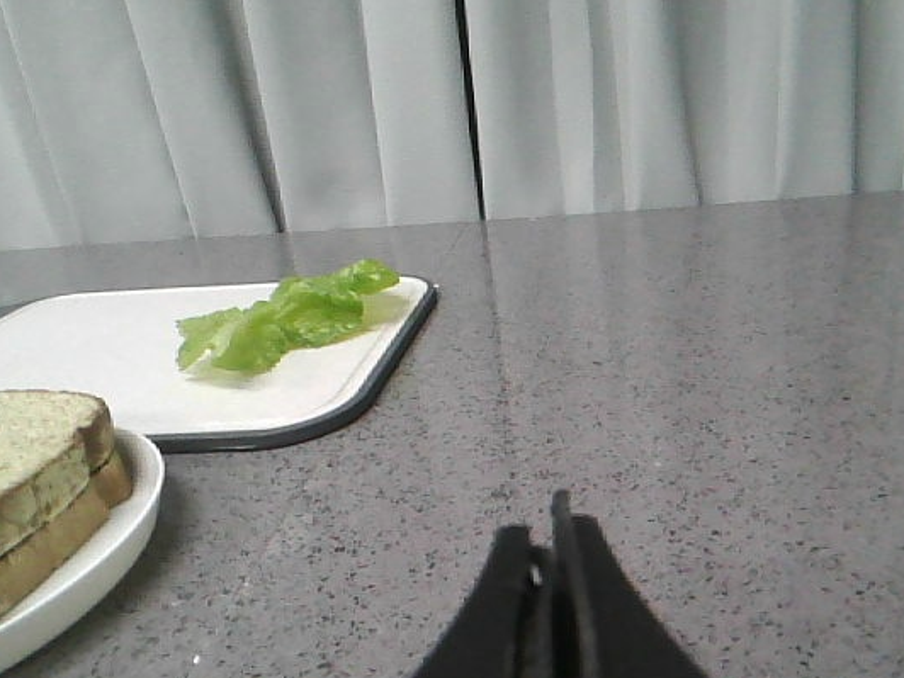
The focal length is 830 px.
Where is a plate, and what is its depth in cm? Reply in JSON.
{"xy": [72, 590], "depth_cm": 26.5}
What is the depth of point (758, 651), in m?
0.241
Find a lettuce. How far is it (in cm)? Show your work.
Position in the image: (310, 313)
Edges: (177, 363), (398, 277)
Apparent size = √((398 - 177)² + (363 - 277)²) = 237 px
Real size ≈ 13.4 cm
Distance = focal length × real size / apparent size = 830 × 13.4 / 237 = 46.9 cm
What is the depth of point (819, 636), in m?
0.244
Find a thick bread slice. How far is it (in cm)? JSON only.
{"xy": [38, 556], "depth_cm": 29.7}
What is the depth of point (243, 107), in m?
0.771
